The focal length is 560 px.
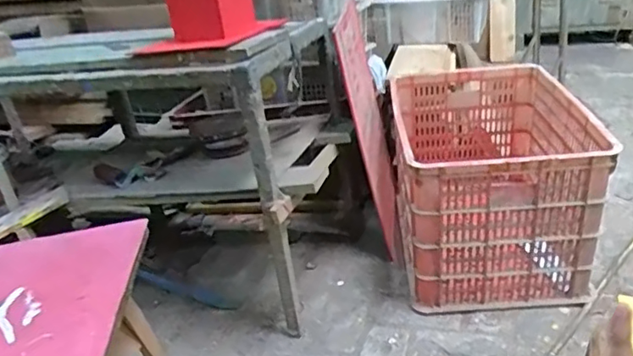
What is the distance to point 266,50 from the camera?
104.5cm

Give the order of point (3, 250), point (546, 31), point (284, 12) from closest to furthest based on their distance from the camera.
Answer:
point (3, 250), point (284, 12), point (546, 31)

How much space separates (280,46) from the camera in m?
1.133

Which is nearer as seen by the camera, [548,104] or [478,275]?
[478,275]

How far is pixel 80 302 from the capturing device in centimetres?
62.8

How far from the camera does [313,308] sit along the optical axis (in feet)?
4.423

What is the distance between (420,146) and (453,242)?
60.3cm

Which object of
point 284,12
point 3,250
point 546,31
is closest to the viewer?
point 3,250

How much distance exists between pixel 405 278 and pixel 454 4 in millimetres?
1095

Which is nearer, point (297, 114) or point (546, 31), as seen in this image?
point (297, 114)

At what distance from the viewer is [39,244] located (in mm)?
775

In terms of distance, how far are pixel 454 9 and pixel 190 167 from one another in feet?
3.789

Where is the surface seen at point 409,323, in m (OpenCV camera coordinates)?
(0.214, 0.333, 1.264)

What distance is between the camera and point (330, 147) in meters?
1.345

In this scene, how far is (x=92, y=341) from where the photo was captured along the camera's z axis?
0.558 meters

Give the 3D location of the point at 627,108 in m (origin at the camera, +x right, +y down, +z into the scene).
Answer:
(1.331, -0.297, 2.332)

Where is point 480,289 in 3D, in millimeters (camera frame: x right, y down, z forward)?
(374, 254, 1249)

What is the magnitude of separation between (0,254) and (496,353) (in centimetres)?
91.4

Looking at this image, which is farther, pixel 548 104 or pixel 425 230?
pixel 548 104

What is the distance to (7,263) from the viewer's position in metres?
0.729

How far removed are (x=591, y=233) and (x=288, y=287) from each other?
2.152ft

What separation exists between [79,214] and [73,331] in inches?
31.31

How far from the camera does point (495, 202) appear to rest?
1.144m
